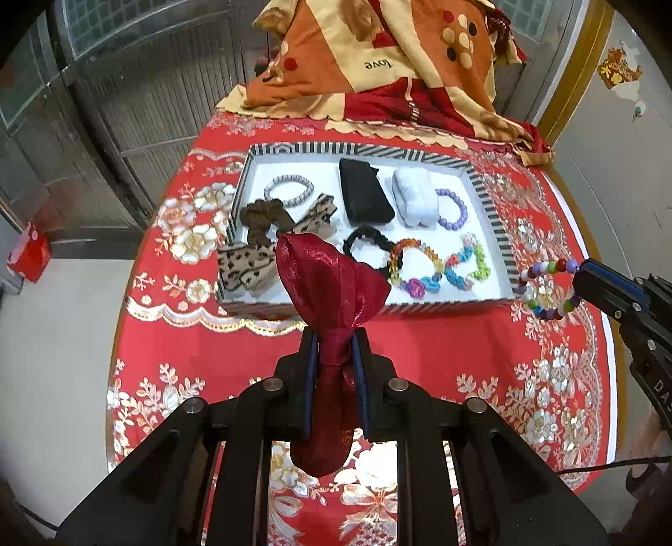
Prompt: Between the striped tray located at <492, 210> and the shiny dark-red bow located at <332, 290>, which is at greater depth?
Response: The striped tray

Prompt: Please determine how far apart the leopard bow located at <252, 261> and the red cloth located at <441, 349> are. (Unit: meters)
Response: About 0.212 meters

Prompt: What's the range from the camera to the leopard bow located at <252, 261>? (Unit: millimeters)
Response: About 240 millimeters

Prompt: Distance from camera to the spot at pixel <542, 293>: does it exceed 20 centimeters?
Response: Yes

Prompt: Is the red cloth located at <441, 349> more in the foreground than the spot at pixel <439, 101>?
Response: Yes

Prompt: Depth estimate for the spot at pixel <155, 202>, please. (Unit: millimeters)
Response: About 1033 millimeters

